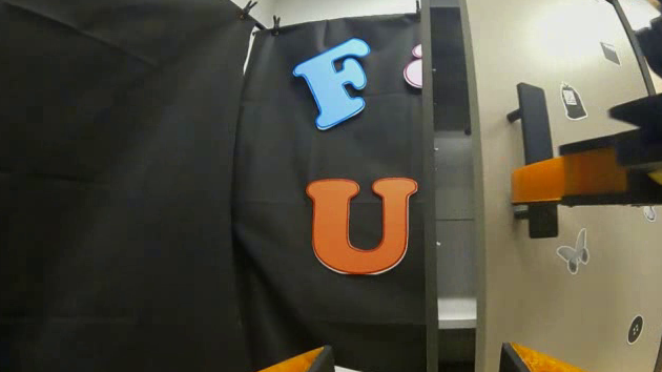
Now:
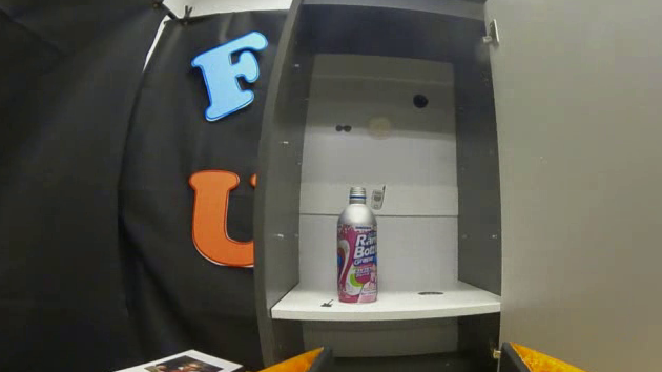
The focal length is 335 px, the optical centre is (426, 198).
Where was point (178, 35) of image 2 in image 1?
[271, 45]
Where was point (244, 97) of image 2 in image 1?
[354, 104]
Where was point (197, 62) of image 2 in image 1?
[298, 71]
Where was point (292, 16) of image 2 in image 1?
[426, 19]
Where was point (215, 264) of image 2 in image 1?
[337, 273]
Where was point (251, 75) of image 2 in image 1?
[359, 82]
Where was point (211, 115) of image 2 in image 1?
[322, 123]
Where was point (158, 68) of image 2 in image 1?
[257, 79]
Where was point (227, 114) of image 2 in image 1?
[339, 122]
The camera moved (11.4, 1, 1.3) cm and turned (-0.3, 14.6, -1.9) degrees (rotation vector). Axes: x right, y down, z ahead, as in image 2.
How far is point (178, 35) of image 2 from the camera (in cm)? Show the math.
Match in image 1: (271, 45)
Lens distortion: too large to triangulate
Depth by eye ≈ 82.6 cm
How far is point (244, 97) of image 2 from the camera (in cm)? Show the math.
Match in image 1: (354, 104)
Lens distortion: too large to triangulate
Depth by eye ≈ 87.8 cm
